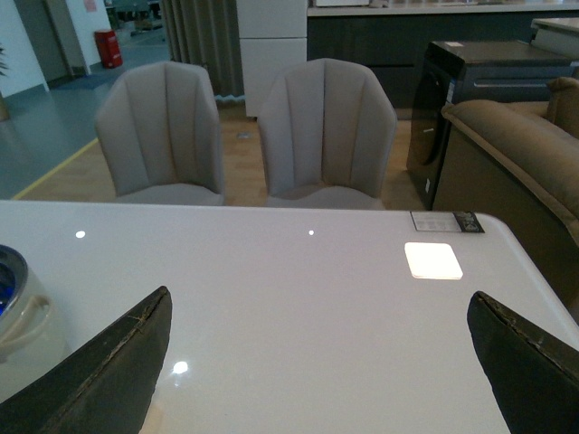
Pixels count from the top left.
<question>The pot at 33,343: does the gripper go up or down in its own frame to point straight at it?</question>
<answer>Down.</answer>
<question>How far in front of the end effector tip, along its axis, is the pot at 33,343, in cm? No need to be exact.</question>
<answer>18 centimetres.</answer>
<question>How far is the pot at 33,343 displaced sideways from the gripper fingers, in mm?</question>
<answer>Left by 279 millimetres.</answer>
